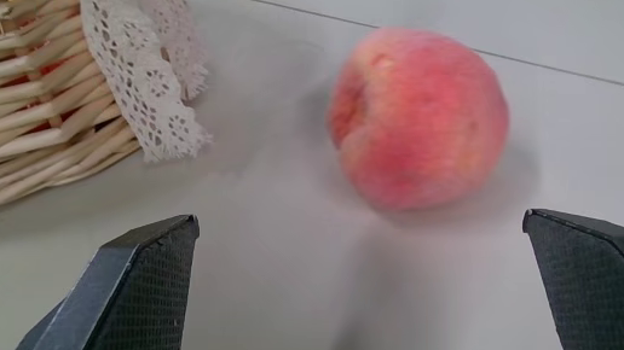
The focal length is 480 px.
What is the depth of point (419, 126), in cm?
15.2
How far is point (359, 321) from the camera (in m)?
0.154
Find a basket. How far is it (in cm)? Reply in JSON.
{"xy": [29, 120], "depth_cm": 16.2}
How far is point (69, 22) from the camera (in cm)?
16.1
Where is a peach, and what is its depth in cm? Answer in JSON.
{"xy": [419, 114], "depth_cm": 15.2}
